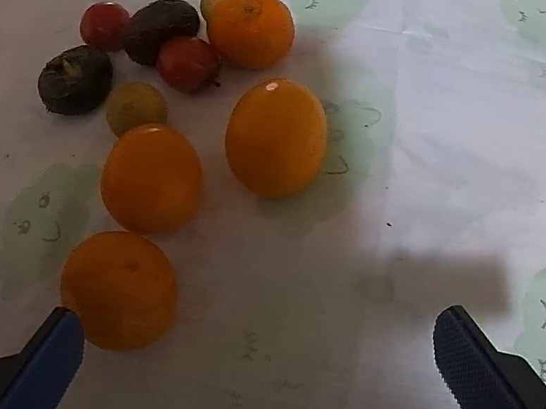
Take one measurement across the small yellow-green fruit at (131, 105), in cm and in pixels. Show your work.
Real span ≈ 2.6 cm
Endpoints: (105, 113), (164, 97)
Apparent span = sqrt((164 - 105)^2 + (113 - 97)^2) = 61 px
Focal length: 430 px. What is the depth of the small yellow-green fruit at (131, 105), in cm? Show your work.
Distance from the camera = focal length * real span / apparent span = 430 * 2.6 / 61 = 18.3 cm
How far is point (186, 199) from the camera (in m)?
0.149
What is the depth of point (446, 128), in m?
0.169
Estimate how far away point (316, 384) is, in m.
0.130
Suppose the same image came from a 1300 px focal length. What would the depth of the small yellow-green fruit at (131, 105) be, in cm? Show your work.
Distance from the camera = focal length * real span / apparent span = 1300 * 2.6 / 61 = 55.4 cm
